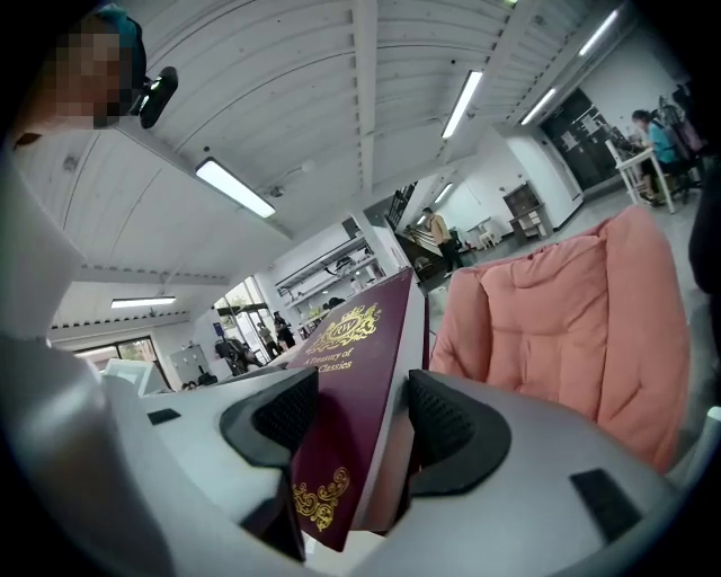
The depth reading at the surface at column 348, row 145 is 198 centimetres.
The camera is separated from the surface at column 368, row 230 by 324 centimetres.
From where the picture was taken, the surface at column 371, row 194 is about 321 centimetres away.
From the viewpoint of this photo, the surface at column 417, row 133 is 217 centimetres away.
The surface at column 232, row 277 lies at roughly 328 centimetres from the camera.
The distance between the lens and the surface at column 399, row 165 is 286 centimetres.
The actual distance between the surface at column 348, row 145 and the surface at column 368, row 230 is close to 156 centimetres.
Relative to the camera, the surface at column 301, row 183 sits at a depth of 222 centimetres.
